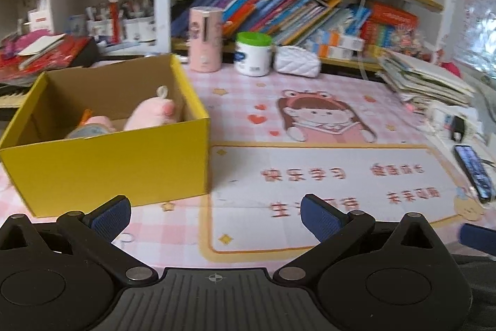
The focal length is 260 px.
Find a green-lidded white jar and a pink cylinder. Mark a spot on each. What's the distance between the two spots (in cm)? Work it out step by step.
Green-lidded white jar: pixel (253, 53), depth ~ 62.5 cm
Pink cylinder: pixel (205, 39), depth ~ 61.7 cm
Offset across the image ~ 12.2 cm
Depth offset = 62.5 - 61.7 = 0.8 cm
Straight-line distance = sqrt(offset across the image**2 + depth offset**2) = sqrt(12.2**2 + 0.8**2) = 12.2 cm
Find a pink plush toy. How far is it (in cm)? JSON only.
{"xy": [149, 118], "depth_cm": 35.8}
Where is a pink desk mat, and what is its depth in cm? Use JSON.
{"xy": [321, 183], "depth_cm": 36.6}
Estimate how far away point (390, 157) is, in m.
0.423
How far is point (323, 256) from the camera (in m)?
0.066
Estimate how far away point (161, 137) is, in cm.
26.4
